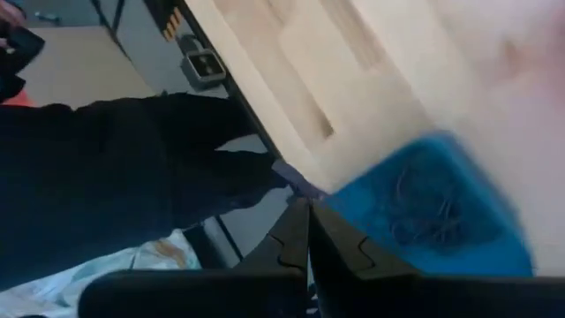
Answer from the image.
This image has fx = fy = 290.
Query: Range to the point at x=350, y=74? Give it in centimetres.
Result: About 29.4 cm
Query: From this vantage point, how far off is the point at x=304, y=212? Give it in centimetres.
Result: About 9.1 cm
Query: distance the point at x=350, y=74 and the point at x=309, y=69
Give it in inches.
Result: About 2.0 in
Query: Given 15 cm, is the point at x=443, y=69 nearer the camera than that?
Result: No
